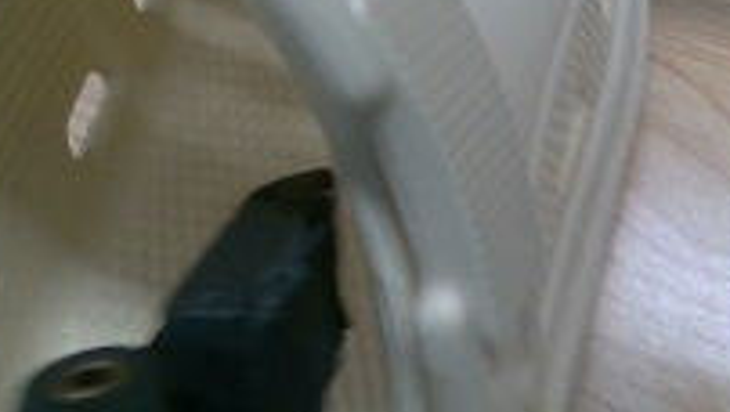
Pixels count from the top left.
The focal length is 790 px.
Query: I want to know how far the spot at pixel 262,74 is from the camera. In cm, please. Answer in a sentence.
Result: By my estimate, the spot at pixel 262,74 is 16.6 centimeters from the camera.
Query: Checking: how far is the spot at pixel 139,48 from my camera right now? In cm, please. Answer in a sentence.
Result: By my estimate, the spot at pixel 139,48 is 15.9 centimeters from the camera.
Query: Looking at this photo, what's the depth of the spot at pixel 514,34? In cm, please. Answer in a sentence.
Result: Seen from the camera, the spot at pixel 514,34 lies at a depth of 10.3 centimeters.
Query: Tell me the distance between the spot at pixel 439,399 and the spot at pixel 514,34. In cm, please. Reply in plain English.
Result: Straight-line distance, the spot at pixel 439,399 to the spot at pixel 514,34: 5.1 centimeters.
Query: How far does the camera sit from the spot at pixel 247,290? In cm, please. Answer in a sentence.
Result: The spot at pixel 247,290 appears at a camera distance of 7.2 centimeters.
Query: What's the camera's distance to the spot at pixel 554,305? In cm, please. Answer in a sentence.
Result: The z-distance from the camera to the spot at pixel 554,305 is 11.6 centimeters.
